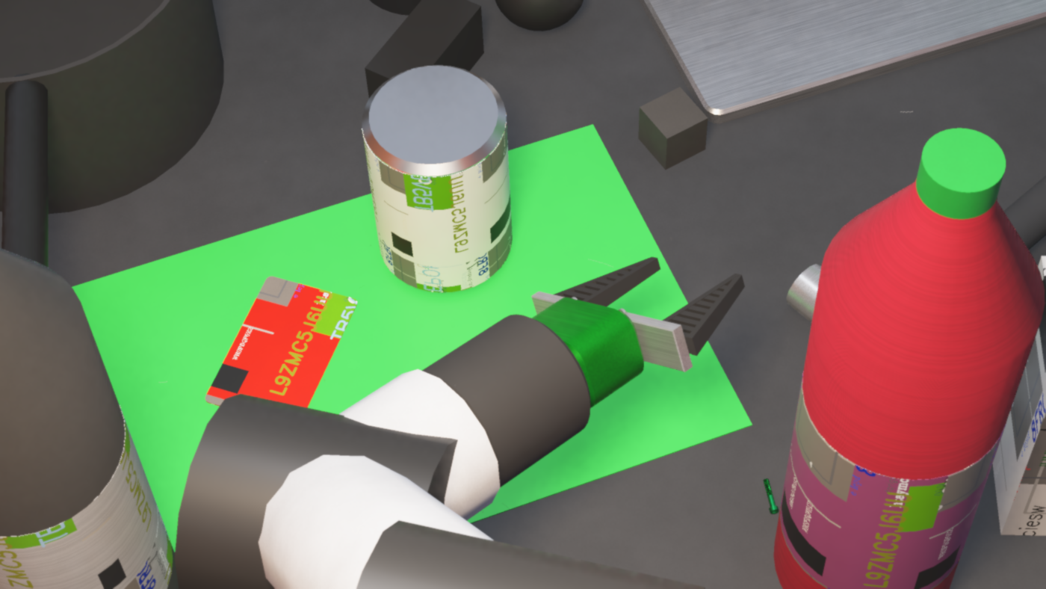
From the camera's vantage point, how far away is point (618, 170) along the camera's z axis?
1.10 m

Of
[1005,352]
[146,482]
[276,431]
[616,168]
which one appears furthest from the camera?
[616,168]

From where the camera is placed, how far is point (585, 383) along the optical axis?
0.86 meters

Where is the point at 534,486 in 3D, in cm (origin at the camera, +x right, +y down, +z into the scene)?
(0.6, 9.8, 97.8)

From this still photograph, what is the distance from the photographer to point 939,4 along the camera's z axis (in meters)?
1.15

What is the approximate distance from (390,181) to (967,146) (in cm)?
35.9

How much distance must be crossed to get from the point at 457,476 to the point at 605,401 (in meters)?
0.20

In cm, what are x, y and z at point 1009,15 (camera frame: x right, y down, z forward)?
(28.9, -16.6, 114.2)

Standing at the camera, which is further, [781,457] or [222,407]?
[781,457]

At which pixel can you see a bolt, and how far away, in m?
[770,497], 0.968 m

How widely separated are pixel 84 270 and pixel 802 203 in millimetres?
403

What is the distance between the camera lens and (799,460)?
852mm

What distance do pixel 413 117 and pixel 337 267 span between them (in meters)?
0.12

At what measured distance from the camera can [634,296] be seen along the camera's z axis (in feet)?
3.43

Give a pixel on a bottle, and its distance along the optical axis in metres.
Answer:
[908, 378], 0.740 metres

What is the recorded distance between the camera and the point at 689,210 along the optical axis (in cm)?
107.9

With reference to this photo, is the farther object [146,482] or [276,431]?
[146,482]

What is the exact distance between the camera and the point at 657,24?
1.15 m

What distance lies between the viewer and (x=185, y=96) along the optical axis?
3.552 ft
